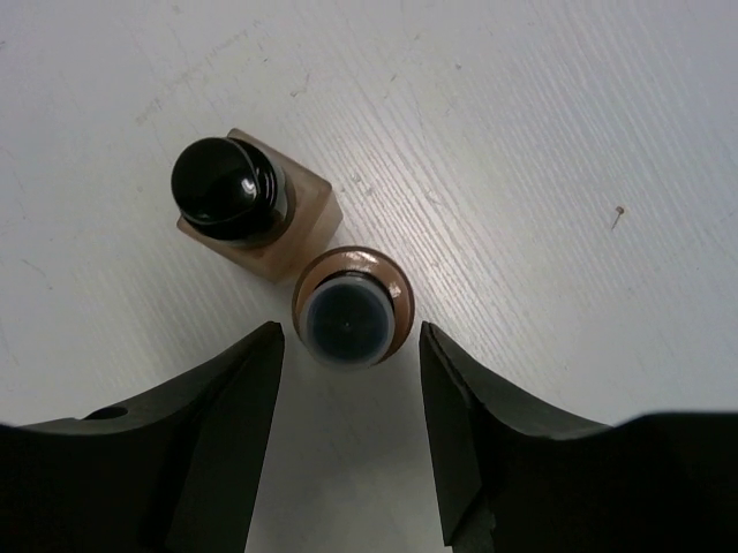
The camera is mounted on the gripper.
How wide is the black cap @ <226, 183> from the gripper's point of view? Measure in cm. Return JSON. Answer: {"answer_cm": 2.0}
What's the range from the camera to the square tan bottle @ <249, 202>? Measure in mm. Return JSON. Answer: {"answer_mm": 87}
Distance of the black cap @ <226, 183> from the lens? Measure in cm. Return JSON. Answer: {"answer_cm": 8.5}
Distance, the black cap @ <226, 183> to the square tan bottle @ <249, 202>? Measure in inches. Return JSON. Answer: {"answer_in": 0.2}
